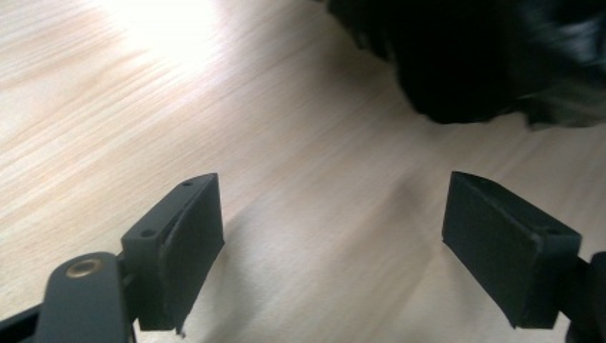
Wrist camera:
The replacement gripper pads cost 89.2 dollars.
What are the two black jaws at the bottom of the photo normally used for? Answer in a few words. Gripping and holding objects
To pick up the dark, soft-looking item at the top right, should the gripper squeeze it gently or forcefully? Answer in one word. Gently
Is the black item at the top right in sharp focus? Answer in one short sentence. No, it looks blurry.
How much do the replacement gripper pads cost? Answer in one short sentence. They cost 89.2 dollars.
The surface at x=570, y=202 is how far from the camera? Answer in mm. Approx. 125 millimetres.
